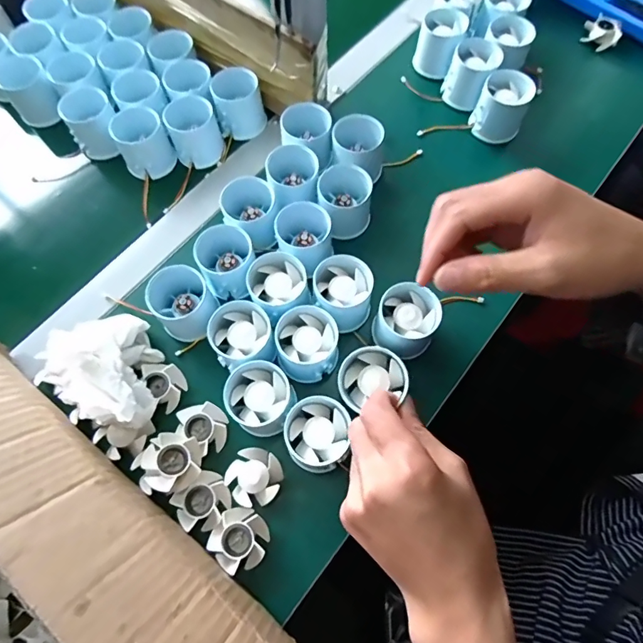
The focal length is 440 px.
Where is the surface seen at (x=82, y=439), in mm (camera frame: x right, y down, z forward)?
(-187, 92, 342)

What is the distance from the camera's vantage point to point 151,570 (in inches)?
10.61

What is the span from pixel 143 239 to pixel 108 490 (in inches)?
10.12

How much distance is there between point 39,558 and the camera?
0.238 m

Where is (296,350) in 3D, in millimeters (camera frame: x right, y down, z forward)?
(-21, 24, 364)

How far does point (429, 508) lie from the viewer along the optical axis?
9.75 inches

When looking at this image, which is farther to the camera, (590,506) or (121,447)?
(590,506)

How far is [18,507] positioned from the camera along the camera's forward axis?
26.1 centimetres

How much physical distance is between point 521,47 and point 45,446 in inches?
23.63

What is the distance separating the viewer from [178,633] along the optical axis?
0.249 meters

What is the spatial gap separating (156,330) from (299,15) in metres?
0.318

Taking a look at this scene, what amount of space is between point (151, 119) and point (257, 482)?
1.267 feet

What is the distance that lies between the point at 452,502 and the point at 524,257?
14.9 centimetres

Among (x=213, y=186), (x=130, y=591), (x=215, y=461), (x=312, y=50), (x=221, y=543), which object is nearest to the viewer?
(x=130, y=591)

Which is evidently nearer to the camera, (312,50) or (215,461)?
(215,461)

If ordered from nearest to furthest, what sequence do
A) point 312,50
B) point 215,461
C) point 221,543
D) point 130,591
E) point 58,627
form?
point 58,627 < point 130,591 < point 221,543 < point 215,461 < point 312,50

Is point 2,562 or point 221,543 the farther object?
point 221,543

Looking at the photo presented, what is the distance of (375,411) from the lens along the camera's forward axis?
281 millimetres

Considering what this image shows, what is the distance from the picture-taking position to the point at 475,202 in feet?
0.852

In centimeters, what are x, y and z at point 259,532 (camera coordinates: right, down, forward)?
(-4.9, 16.6, 34.5)

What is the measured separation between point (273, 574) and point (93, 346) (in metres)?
0.224

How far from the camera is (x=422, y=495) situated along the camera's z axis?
24.8cm

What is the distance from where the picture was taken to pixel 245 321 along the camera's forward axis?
0.374 meters
